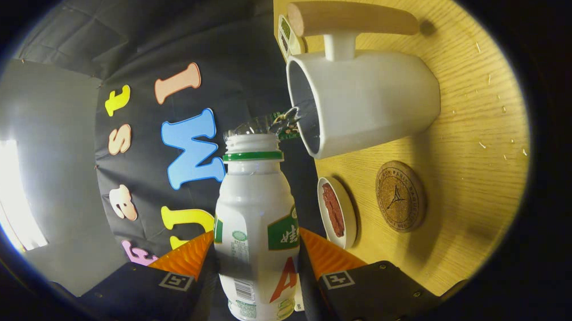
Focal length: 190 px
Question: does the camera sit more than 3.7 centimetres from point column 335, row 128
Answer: yes

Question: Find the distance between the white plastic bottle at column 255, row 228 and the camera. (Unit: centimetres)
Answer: 9.3

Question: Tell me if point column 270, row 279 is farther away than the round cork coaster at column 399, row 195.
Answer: no

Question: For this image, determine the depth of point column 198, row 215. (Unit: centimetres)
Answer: 72.6

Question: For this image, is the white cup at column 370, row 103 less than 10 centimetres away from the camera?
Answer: yes

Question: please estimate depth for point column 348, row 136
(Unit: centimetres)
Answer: 8.8

